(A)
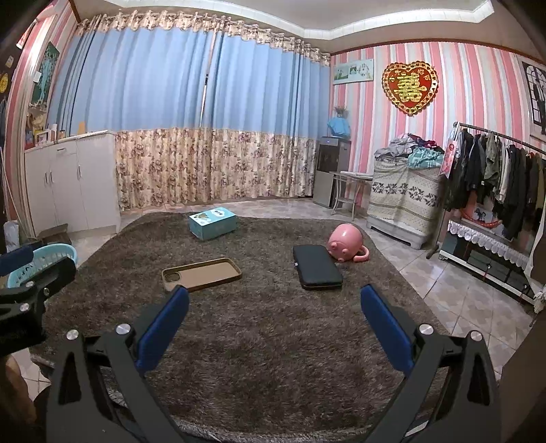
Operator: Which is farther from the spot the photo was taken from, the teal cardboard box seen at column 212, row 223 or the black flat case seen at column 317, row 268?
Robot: the teal cardboard box
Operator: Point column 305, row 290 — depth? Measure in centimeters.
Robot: about 36.3 centimetres
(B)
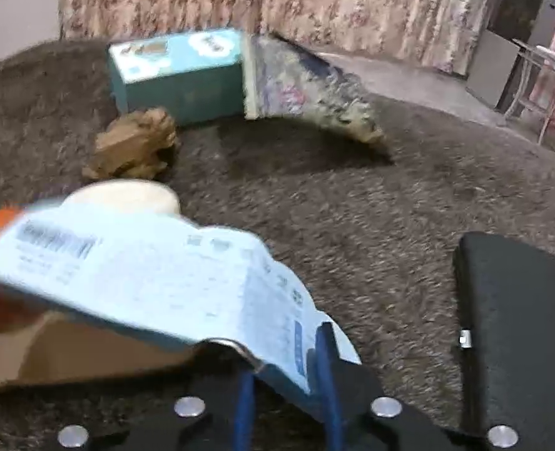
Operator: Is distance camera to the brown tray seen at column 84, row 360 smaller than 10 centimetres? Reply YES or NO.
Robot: NO
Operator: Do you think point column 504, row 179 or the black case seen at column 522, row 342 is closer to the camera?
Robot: the black case seen at column 522, row 342
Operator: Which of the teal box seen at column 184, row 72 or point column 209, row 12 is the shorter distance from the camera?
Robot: the teal box seen at column 184, row 72
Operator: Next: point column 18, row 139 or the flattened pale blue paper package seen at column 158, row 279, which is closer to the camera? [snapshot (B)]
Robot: the flattened pale blue paper package seen at column 158, row 279
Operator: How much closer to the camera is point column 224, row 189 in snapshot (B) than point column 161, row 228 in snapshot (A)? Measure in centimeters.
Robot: 31.2 centimetres
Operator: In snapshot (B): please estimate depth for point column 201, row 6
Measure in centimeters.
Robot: about 193.5 centimetres
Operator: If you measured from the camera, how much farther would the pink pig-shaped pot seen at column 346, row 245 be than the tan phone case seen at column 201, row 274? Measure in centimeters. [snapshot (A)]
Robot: about 7.3 centimetres
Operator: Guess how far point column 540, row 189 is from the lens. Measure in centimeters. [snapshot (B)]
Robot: about 27.8 centimetres
